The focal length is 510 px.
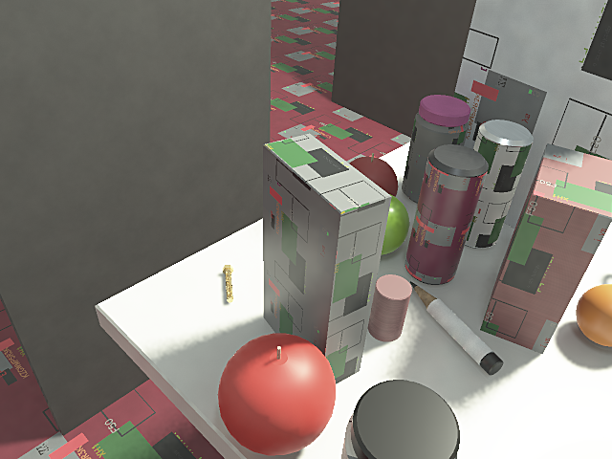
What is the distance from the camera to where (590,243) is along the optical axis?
1.185 ft

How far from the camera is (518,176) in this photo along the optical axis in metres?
0.496

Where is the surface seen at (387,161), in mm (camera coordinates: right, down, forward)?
(113, -95, 695)

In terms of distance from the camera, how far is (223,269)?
49.6 cm

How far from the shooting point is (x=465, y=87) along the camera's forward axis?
1.862 feet

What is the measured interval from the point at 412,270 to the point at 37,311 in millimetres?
647

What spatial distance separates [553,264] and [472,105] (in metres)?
0.250

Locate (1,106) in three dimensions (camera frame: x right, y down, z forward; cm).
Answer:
(-38.3, -15.5, 66.6)

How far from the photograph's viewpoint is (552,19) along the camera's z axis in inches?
18.36

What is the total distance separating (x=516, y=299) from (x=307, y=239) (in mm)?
202

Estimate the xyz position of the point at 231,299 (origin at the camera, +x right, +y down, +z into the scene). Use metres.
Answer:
(-0.067, 0.064, 0.465)

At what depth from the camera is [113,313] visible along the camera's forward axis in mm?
454

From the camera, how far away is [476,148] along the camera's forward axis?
0.496 meters

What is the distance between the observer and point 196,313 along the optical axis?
45.8 centimetres

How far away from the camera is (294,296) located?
1.261 feet

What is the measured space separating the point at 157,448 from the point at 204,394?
71.8cm

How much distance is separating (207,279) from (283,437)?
0.688 ft

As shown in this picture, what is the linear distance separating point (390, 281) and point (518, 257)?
0.105 m
